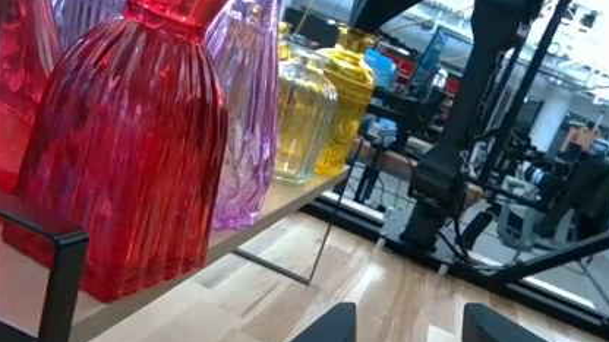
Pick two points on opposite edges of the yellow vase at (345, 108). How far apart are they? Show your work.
Actual span ≈ 12.1 cm
Opposite edges: (343, 166), (348, 27)
Span in pixels = √((348 - 343)² + (166 - 27)²) = 139 px
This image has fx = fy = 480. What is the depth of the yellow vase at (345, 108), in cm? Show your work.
Distance from the camera = focal length · actual span / span in pixels = 480 · 12.1 / 139 = 41.8 cm
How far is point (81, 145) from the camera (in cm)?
15.2
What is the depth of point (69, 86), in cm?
15.1
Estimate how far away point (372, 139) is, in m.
1.846
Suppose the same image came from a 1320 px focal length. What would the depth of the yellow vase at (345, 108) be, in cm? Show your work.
Distance from the camera = focal length · actual span / span in pixels = 1320 · 12.1 / 139 = 114.9 cm
